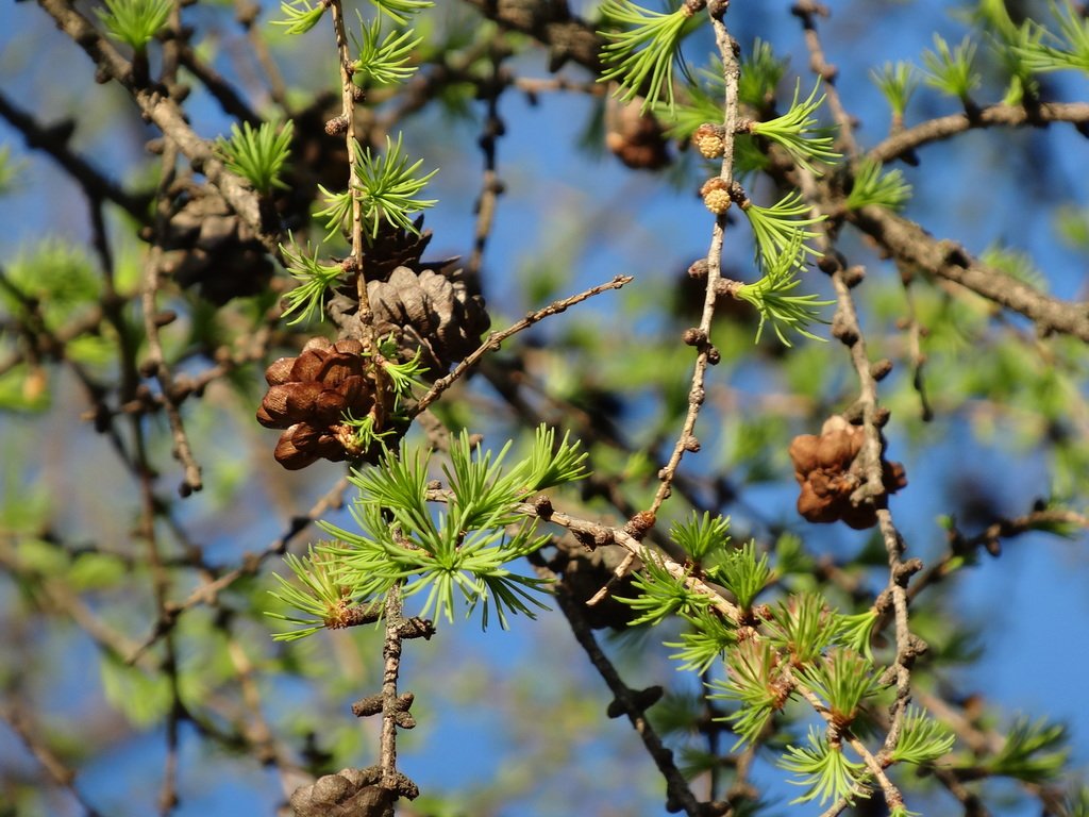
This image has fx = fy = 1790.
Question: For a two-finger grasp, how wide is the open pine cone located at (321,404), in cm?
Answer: 2.1 cm wide.

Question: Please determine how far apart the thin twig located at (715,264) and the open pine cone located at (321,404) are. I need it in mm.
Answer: Estimated: 66 mm.

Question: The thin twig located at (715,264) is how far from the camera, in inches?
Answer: Roughly 11.1 in.

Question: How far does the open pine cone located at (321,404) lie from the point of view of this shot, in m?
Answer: The camera is 0.279 m from the open pine cone located at (321,404).

